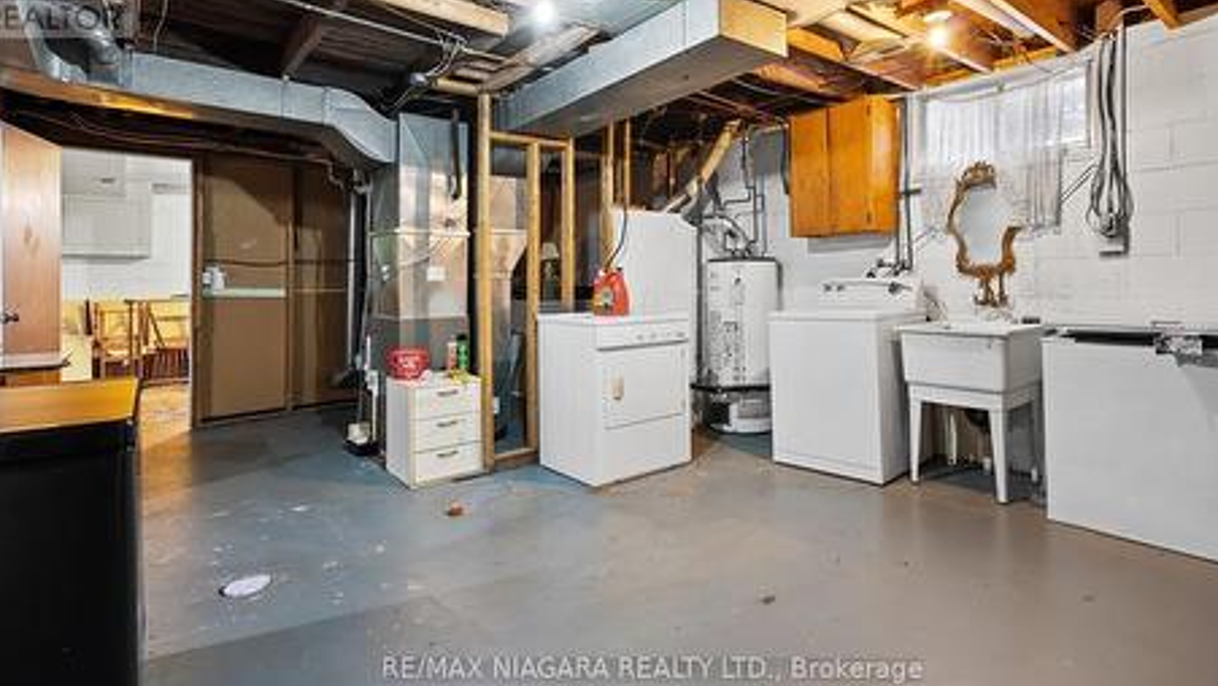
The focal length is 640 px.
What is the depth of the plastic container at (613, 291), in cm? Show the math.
Endpoints: (611, 267), (611, 315)
Real size ≈ 29.8 cm
Size in pixels = 315 - 267 = 48 px
Distance = focal length × real size / size in pixels = 640 × 29.8 / 48 = 397.3 cm
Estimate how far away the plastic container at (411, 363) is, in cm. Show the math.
Endpoints: (387, 363), (429, 363)
Real size ≈ 25.0 cm
Size in pixels = 429 - 387 = 42 px
Distance = focal length × real size / size in pixels = 640 × 25.0 / 42 = 381.0 cm
